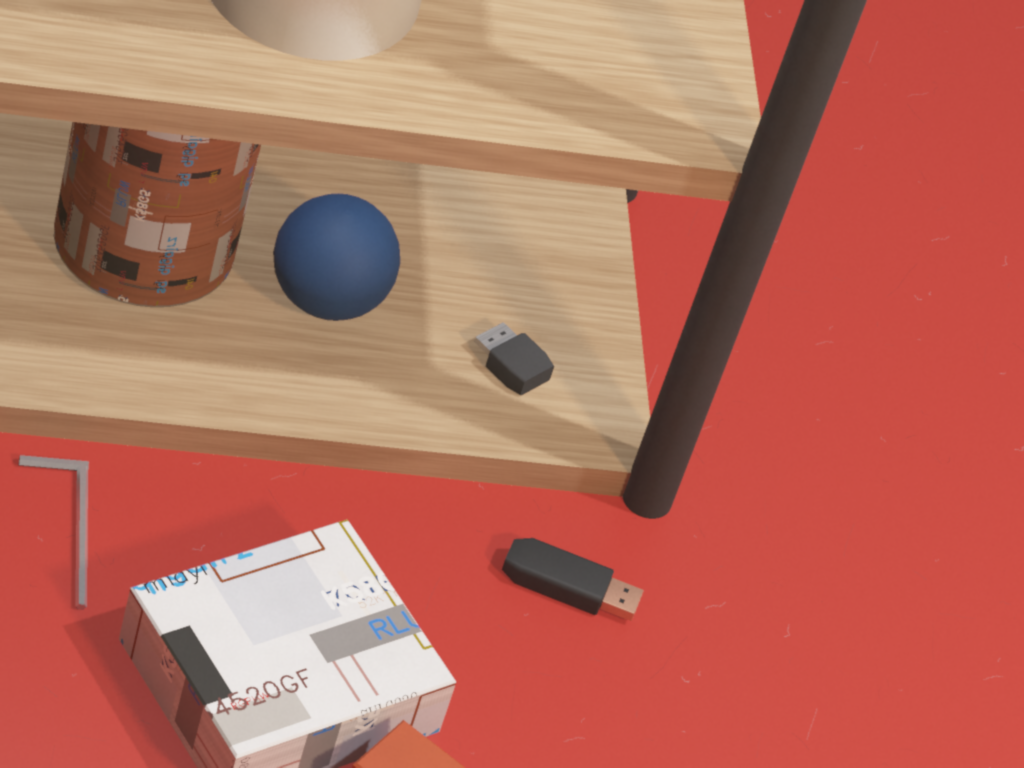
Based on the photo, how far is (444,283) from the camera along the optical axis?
1.332m

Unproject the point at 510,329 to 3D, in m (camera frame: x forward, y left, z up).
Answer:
(1.314, 0.001, 0.020)

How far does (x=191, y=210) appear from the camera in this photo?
125.3cm

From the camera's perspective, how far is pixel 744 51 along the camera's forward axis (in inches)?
48.14

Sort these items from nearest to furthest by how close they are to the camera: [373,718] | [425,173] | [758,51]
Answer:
[373,718]
[425,173]
[758,51]

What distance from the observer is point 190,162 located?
123.5cm

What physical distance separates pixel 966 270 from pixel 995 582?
16.0 centimetres

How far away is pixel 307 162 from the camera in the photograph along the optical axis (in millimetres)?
1360

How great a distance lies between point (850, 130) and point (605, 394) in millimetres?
210

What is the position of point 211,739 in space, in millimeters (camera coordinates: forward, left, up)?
(1160, 96, -114)

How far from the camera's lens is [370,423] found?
1277 mm

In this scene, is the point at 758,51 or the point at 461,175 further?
the point at 758,51

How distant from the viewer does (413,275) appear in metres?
1.332

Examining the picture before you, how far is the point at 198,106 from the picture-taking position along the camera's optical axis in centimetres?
114.6

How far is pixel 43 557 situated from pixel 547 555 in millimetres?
174

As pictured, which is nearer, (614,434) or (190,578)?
(190,578)

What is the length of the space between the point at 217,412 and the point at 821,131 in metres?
0.318
